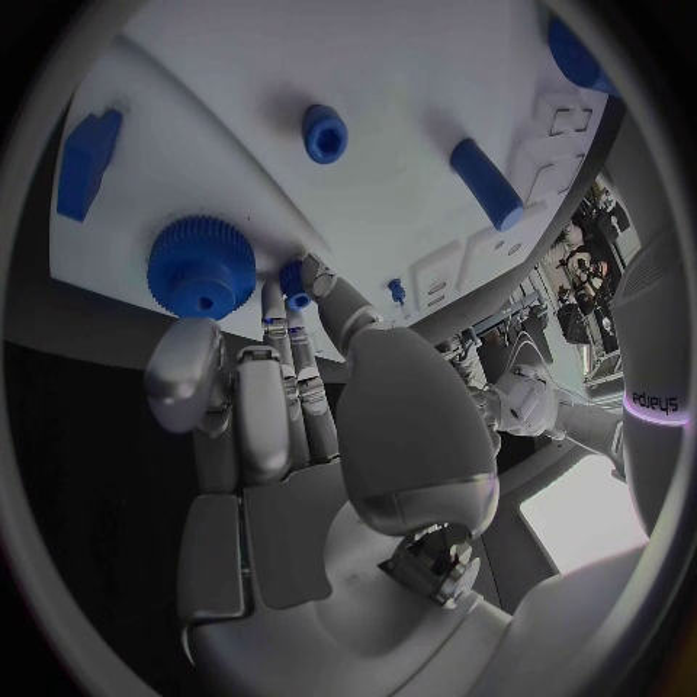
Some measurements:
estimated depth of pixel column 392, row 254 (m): 0.148
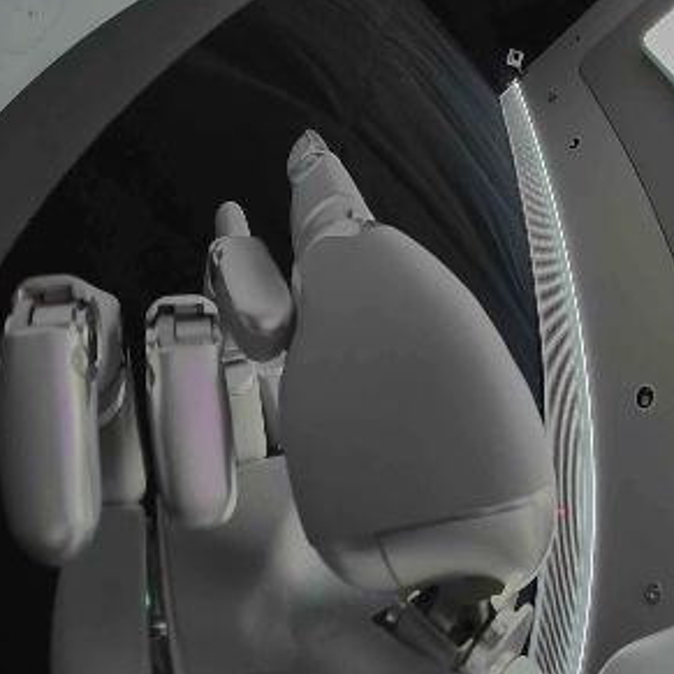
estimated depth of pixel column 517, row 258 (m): 1.485
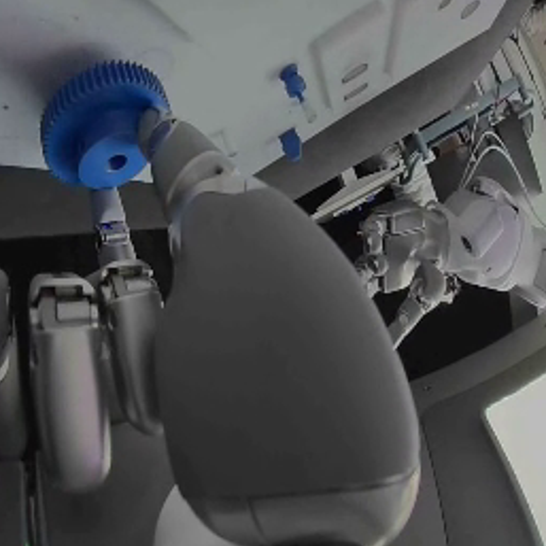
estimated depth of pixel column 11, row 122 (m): 0.084
